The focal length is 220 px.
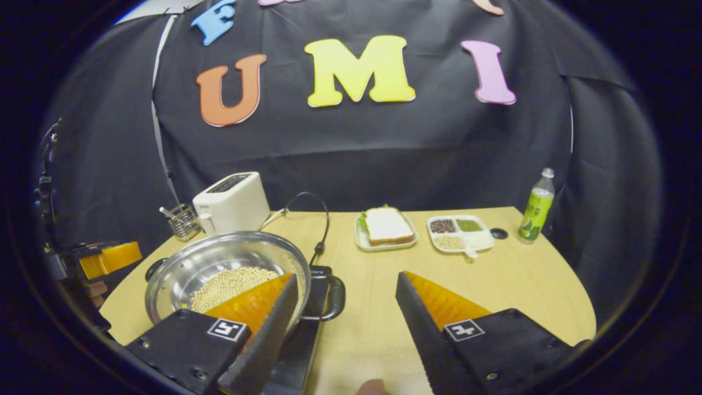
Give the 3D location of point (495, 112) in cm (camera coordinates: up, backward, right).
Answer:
(34.8, -57.7, 53.0)

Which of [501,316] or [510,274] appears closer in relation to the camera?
[501,316]

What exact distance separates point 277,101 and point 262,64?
19.1 centimetres

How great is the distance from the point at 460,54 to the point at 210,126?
0.98 metres

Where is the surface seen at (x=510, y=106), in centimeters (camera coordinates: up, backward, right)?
(38.2, -55.5, 60.6)

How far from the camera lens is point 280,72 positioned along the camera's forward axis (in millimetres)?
603

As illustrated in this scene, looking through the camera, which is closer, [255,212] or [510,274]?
[510,274]

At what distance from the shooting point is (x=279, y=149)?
703mm

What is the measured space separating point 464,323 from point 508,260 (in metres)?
0.45

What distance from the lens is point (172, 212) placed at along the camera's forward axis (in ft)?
1.62

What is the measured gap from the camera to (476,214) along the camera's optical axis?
579 millimetres

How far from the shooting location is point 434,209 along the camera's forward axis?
0.76 meters

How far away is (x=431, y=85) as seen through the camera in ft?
1.94

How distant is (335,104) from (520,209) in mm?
901

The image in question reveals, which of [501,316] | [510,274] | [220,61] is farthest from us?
[220,61]

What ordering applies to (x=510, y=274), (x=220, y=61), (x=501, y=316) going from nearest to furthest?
(x=501, y=316) < (x=510, y=274) < (x=220, y=61)

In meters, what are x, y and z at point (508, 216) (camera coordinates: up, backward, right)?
(-0.072, -0.537, 0.505)

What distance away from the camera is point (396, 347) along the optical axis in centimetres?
23.8

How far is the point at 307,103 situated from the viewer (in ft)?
2.15

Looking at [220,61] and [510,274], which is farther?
[220,61]

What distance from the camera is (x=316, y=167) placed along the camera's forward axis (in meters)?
0.73

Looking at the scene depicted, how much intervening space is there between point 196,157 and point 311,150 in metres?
0.47
